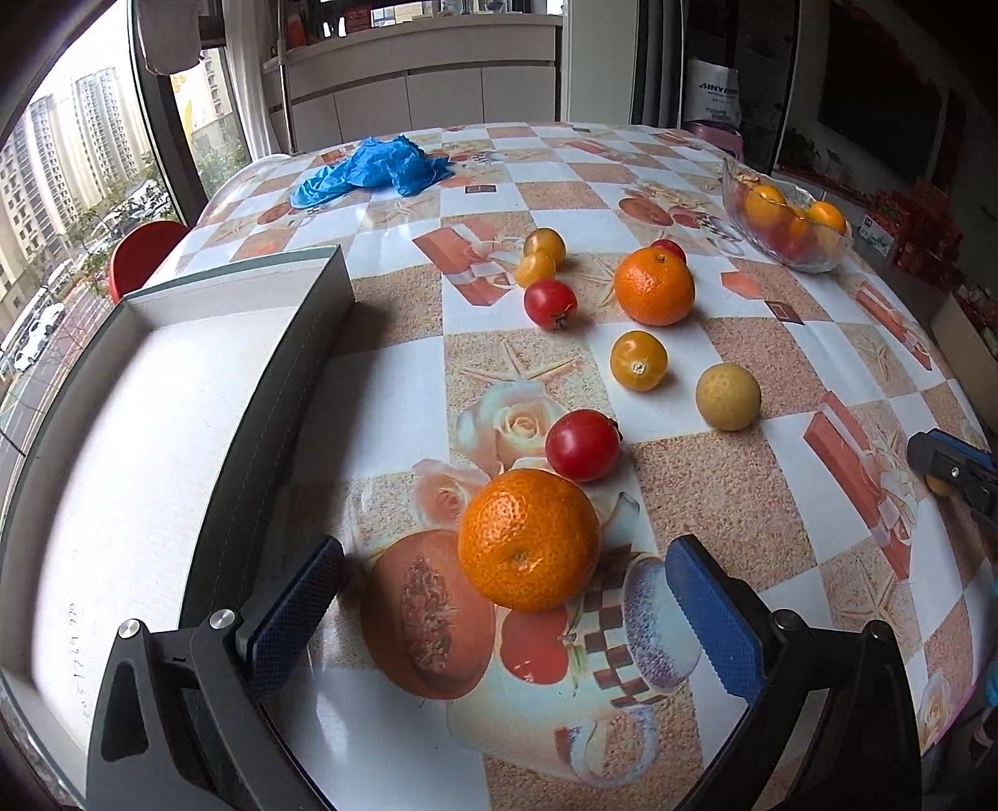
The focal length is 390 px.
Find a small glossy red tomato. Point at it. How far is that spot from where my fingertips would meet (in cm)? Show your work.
Where the fingertips would meet: pixel (502, 526), depth ≈ 13.1 cm
Small glossy red tomato: pixel (584, 440), depth ≈ 11.6 cm
Forward = object depth − fingertip depth = 11.6 − 13.1 = -1.5 cm
Right of the fingertips ≈ 2.5 cm
Down from the fingertips ≈ -3.0 cm
Straight-line distance = √(forward² + right² + down²) = √((-1.5)² + 2.5² + (-3.0)²) = 4.2 cm
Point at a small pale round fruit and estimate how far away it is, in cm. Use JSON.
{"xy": [729, 398], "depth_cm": 12.3}
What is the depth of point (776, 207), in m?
0.184
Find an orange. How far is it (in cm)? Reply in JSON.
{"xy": [528, 541], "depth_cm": 8.9}
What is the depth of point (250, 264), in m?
0.170
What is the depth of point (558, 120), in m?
1.202
